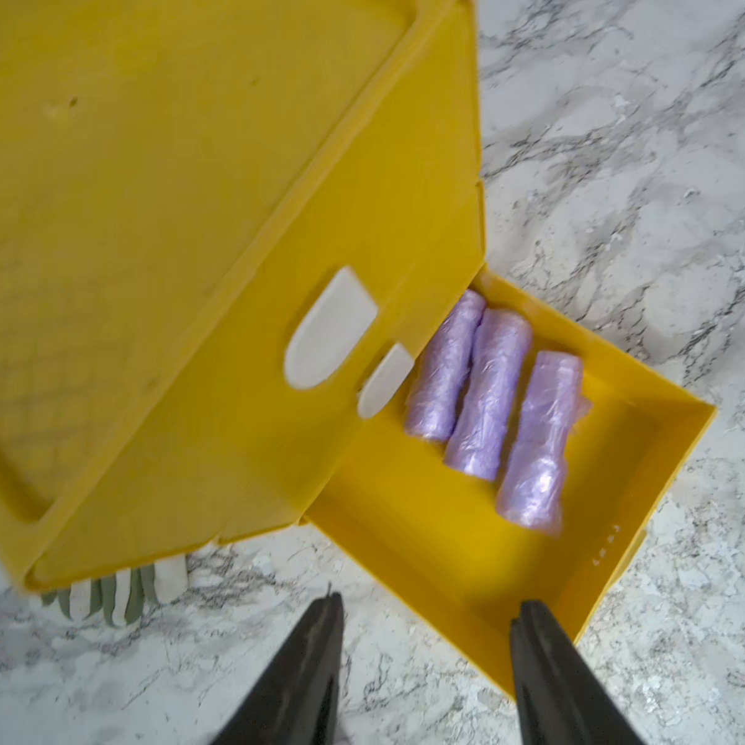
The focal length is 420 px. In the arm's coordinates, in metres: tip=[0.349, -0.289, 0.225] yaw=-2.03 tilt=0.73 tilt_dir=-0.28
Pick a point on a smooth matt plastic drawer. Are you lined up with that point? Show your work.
Smooth matt plastic drawer: pixel (462, 562)
Where the gripper would land if lowered straight down: (466, 532)
Offset right in the image ~ -0.002 m
Offset up in the image ~ -0.018 m
Image right, in the arm's axes = (cos(yaw), sin(yaw)) = (cos(-2.03), sin(-2.03)) = (-0.443, -0.896)
Image up, in the arm's axes = (-sin(yaw), cos(yaw)) = (0.896, -0.443)
Move = offset right * image right + offset up * image up = -0.002 * (-0.443, -0.896) + (-0.018) * (0.896, -0.443) = (-0.015, 0.010) m
New position = tip + move = (0.349, -0.289) + (-0.015, 0.010) = (0.334, -0.279) m
Length of the move = sqrt((-0.015)**2 + 0.010**2) = 0.018 m
Lined up (within 0.02 m)? 0.018 < 0.02, so yes
